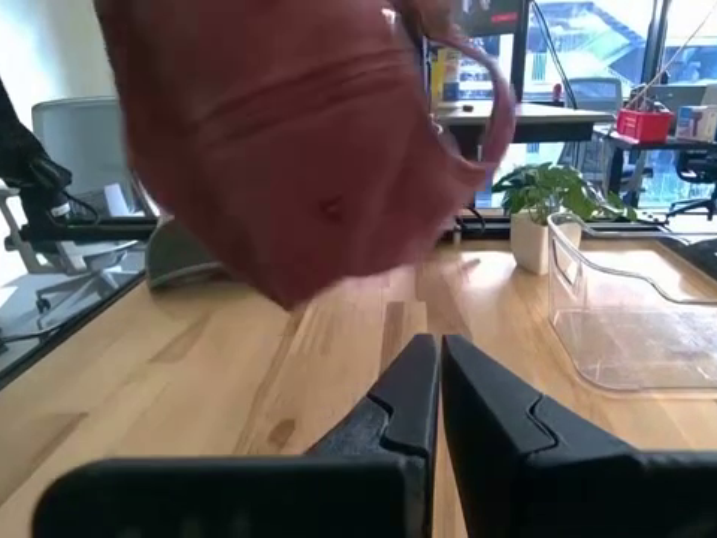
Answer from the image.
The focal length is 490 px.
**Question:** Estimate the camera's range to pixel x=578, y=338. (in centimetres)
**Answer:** 46.1 cm.

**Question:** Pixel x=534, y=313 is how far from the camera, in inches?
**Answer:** About 20.3 in from the camera.

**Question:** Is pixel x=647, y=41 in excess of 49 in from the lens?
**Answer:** yes

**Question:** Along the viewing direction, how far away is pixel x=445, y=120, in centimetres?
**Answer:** The camera is 113.7 cm from pixel x=445, y=120.

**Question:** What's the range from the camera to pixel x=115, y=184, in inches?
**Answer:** I'd say 88.6 in.

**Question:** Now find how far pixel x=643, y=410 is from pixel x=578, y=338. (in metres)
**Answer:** My estimate is 0.111 m.

